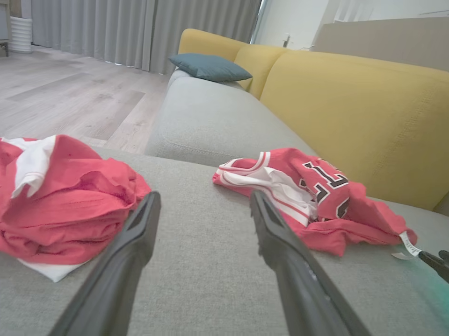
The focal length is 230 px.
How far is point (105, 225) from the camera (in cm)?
21.1
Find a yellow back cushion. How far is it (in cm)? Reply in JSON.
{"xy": [394, 119], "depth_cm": 57.5}
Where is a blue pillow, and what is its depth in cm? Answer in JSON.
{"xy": [206, 66], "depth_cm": 154.3}
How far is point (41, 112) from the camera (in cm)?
132.9
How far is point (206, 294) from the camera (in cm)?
20.9
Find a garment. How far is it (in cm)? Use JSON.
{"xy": [67, 195], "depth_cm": 20.1}
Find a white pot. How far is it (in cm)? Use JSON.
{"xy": [19, 45], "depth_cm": 243.7}
